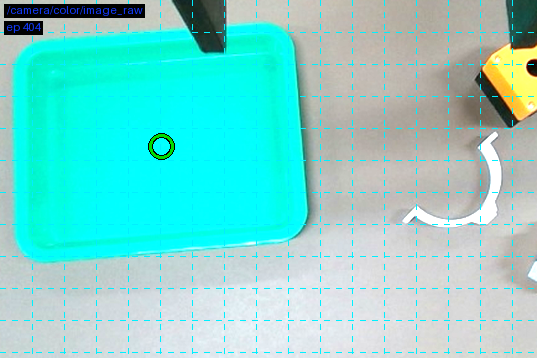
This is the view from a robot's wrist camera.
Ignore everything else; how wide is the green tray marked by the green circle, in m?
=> 0.34 metres
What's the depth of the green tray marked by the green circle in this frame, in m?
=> 0.58 metres
